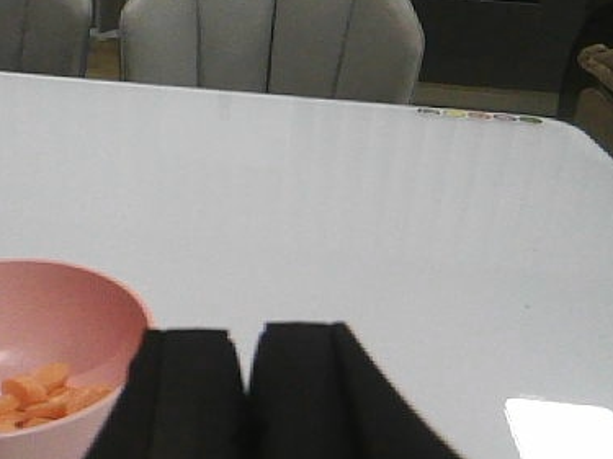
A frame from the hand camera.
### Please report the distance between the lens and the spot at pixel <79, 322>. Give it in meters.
0.41 meters

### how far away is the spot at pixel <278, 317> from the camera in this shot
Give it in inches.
20 inches

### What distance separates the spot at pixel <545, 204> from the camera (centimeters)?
71 centimeters

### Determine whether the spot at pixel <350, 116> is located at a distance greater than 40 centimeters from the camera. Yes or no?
yes

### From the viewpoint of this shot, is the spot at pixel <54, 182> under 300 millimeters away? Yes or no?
no

